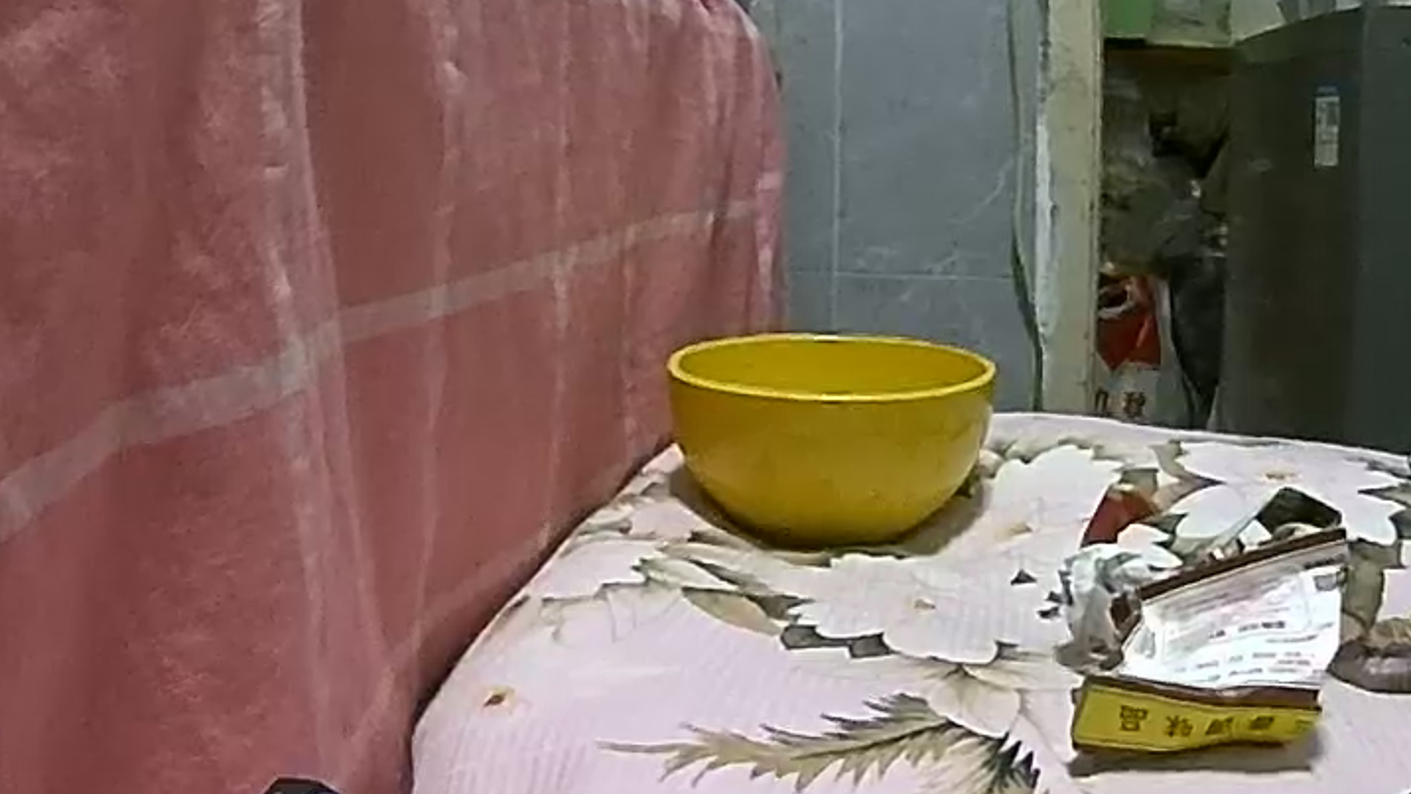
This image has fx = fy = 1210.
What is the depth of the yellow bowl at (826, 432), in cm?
48.2
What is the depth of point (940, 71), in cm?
90.5
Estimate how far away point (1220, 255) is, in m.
1.786
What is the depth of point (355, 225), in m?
0.279
